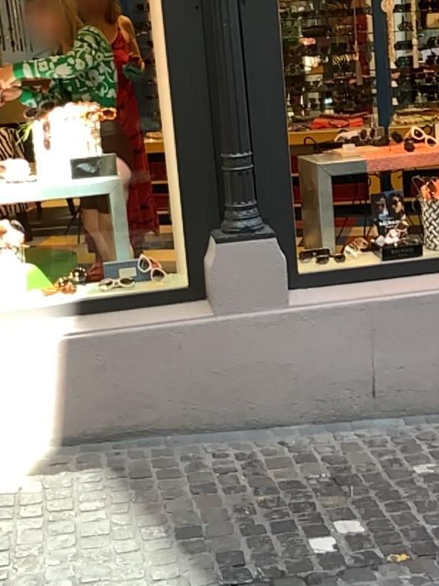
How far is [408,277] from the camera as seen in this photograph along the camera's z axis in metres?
4.91

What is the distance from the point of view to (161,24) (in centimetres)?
461

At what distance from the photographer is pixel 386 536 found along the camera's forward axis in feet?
12.8

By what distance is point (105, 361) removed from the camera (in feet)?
15.5

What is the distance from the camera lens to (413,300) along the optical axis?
483 centimetres

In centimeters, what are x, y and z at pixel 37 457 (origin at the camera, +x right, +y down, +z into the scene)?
(-68, 62, 469)

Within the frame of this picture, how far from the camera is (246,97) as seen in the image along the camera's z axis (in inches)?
185

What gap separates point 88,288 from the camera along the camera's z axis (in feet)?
16.2

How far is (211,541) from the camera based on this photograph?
12.9 ft

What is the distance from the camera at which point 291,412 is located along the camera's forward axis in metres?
4.91
